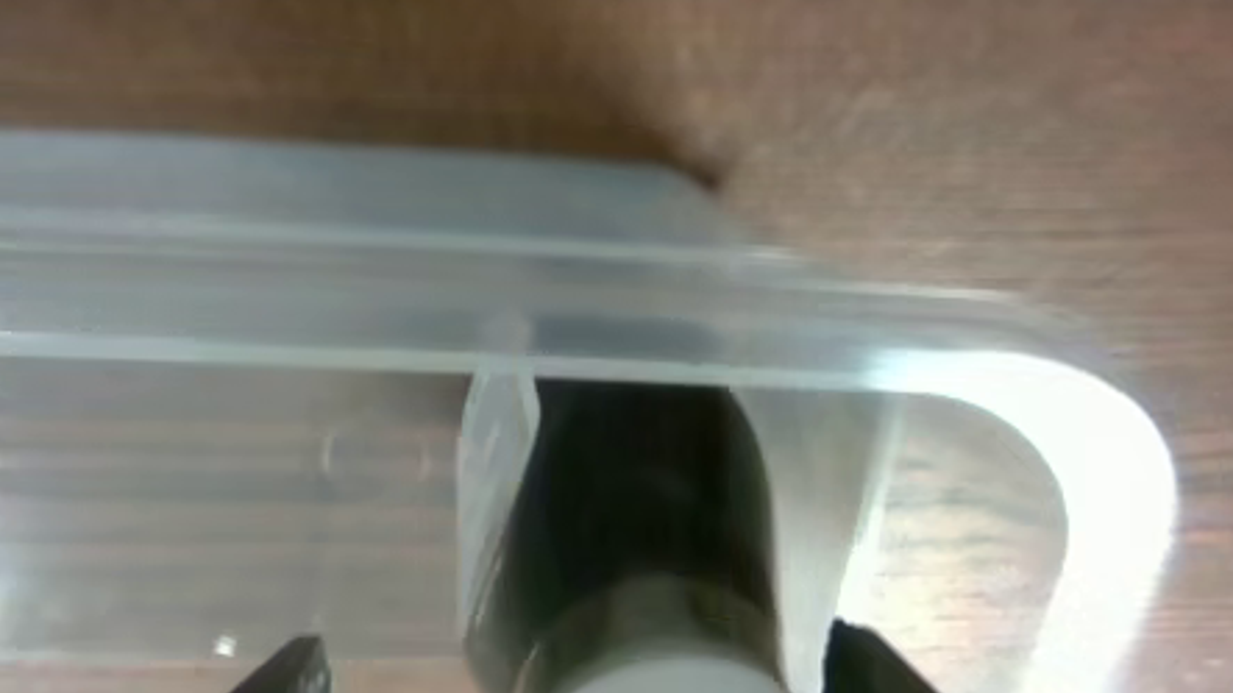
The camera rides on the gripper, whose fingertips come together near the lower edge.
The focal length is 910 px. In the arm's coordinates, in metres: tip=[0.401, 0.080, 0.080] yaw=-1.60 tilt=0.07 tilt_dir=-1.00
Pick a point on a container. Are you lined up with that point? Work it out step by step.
Container: at (96, 382)
Spot straight below the gripper: (541, 687)
Offset right in the picture ~ -0.080 m
Offset up in the picture ~ -0.001 m
Picture right, in the arm's axes = (cos(yaw), sin(yaw)) = (cos(-1.60), sin(-1.60)) = (-0.029, -1.000)
Picture up, in the arm's axes = (-sin(yaw), cos(yaw)) = (1.000, -0.029)
Move = offset right * picture right + offset up * picture up = -0.080 * (-0.029, -1.000) + (-0.001) * (1.000, -0.029) = (0.001, 0.080) m
New position = tip + move = (0.401, 0.080) + (0.001, 0.080) = (0.402, 0.160) m
Distance to move = sqrt(0.001**2 + 0.080**2) = 0.080 m
Lined up (within 0.02 m)? 0.080 >= 0.02, so no
